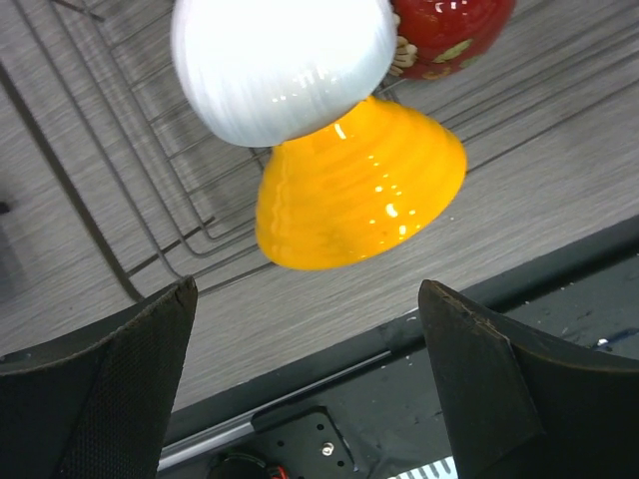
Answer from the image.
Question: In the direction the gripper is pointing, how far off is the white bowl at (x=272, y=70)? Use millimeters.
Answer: 83 mm

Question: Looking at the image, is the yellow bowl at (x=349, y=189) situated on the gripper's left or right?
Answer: right

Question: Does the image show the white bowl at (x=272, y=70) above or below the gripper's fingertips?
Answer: above

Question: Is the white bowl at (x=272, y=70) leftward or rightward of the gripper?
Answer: left

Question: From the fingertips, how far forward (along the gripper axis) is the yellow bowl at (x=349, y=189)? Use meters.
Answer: 0.05 m

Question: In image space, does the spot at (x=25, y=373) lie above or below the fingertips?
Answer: below

